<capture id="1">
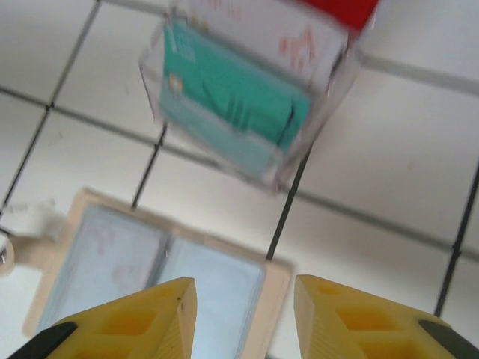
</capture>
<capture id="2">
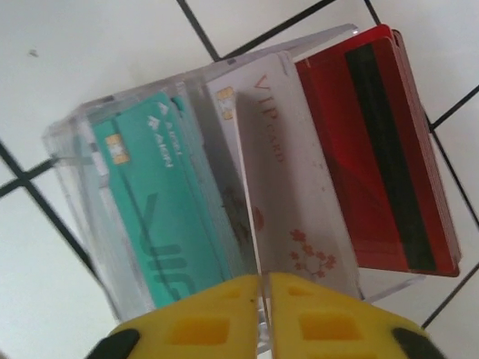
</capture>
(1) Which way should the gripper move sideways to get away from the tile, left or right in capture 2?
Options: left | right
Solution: left
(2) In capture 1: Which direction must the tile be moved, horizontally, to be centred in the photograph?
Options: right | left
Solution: right
